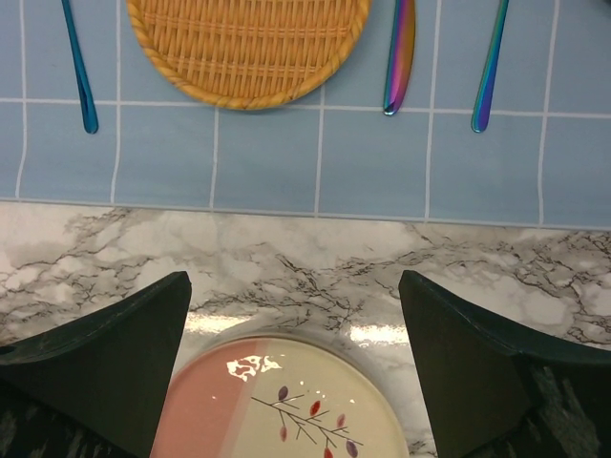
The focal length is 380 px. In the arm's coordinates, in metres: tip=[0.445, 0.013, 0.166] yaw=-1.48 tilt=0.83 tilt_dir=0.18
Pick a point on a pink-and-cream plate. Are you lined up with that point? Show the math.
Pink-and-cream plate: at (272, 396)
Spot straight below the gripper: (317, 246)
Gap right in the image ≈ -0.035 m
Gap up in the image ≈ -0.116 m
Image right, in the arm's axes = (cos(yaw), sin(yaw)) = (cos(-1.48), sin(-1.48)) = (0.091, -0.996)
Image up, in the arm's axes = (-sin(yaw), cos(yaw)) = (0.996, 0.091)
Move = gap right · image right + gap up · image up = -0.035 · (0.091, -0.996) + (-0.116) · (0.996, 0.091) = (-0.119, 0.024) m
New position = tip + move = (0.445, 0.013) + (-0.119, 0.024) = (0.326, 0.037) m
Distance to move = √((-0.119)² + 0.024²) = 0.121 m
Lined up (within 0.02 m)? 0.121 ≥ 0.02, so no
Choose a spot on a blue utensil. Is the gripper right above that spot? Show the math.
Blue utensil: at (90, 116)
Spot straight below the gripper: (317, 246)
Gap right in the image ≈ -0.183 m
Gap up in the image ≈ 0.106 m
Image right, in the arm's axes = (cos(yaw), sin(yaw)) = (cos(-1.48), sin(-1.48)) = (0.091, -0.996)
Image up, in the arm's axes = (-sin(yaw), cos(yaw)) = (0.996, 0.091)
Move = gap right · image right + gap up · image up = -0.183 · (0.091, -0.996) + 0.106 · (0.996, 0.091) = (0.089, 0.192) m
New position = tip + move = (0.445, 0.013) + (0.089, 0.192) = (0.534, 0.205) m
Distance to move = √(0.089² + 0.192²) = 0.212 m
Lined up (within 0.02 m)? 0.212 ≥ 0.02, so no
